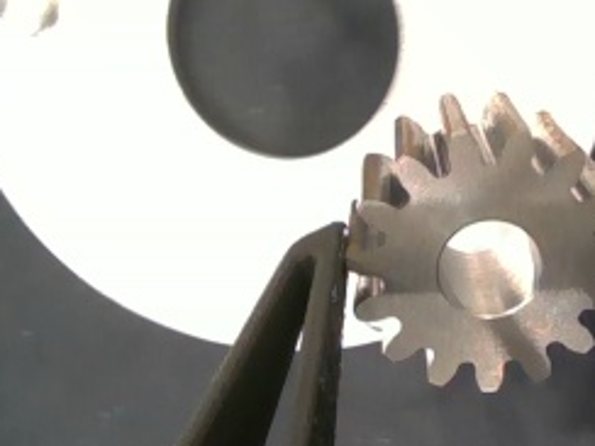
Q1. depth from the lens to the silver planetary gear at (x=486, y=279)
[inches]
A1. Approximately 4.4 in.

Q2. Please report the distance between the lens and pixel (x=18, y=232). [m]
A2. Approximately 0.189 m.

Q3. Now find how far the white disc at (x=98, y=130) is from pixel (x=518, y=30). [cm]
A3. Approximately 9.0 cm.

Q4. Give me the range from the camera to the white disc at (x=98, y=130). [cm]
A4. Approximately 17.5 cm.

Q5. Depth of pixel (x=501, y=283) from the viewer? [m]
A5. Approximately 0.112 m.

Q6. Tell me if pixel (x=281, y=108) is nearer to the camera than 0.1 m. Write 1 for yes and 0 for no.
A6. 0

